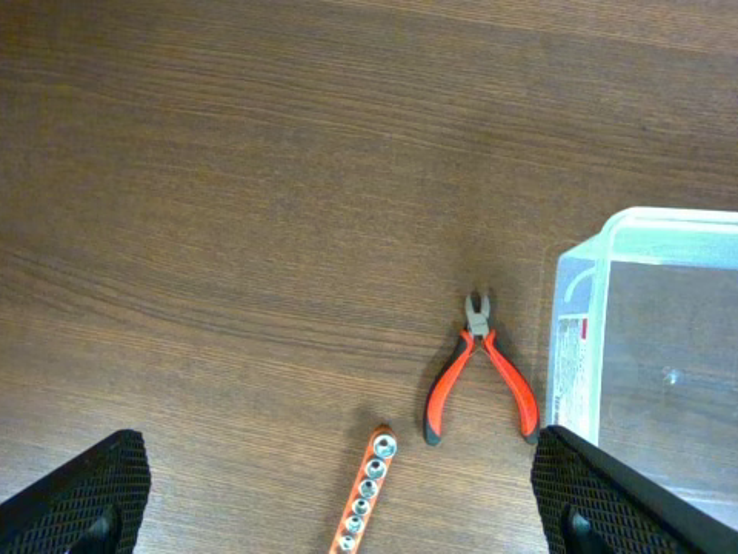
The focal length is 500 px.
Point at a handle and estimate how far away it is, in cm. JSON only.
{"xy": [451, 371], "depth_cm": 35.0}
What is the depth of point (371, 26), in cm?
39.1
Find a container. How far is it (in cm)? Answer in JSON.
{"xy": [692, 360], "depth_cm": 35.3}
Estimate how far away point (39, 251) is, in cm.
38.7
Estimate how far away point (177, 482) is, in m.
0.364
